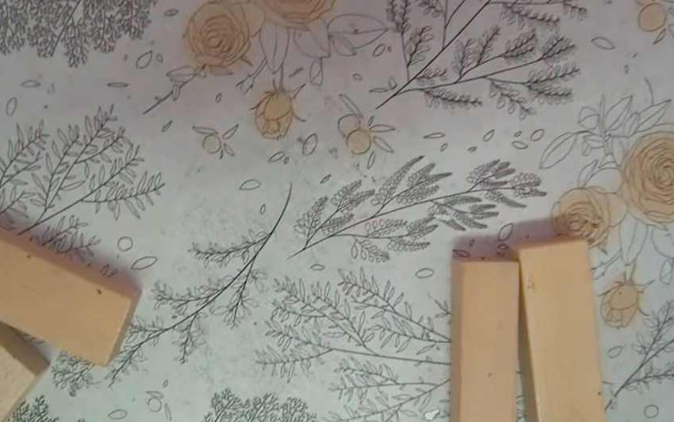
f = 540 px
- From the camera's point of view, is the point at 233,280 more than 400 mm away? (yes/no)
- No
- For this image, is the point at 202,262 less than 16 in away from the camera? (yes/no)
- Yes
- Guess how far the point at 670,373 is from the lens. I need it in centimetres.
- 25.5 cm from the camera.
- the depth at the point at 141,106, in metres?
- Estimated at 0.230 m.
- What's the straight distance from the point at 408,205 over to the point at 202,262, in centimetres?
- ~9.5 cm
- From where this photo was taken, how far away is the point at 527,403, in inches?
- Depth: 9.7 in.
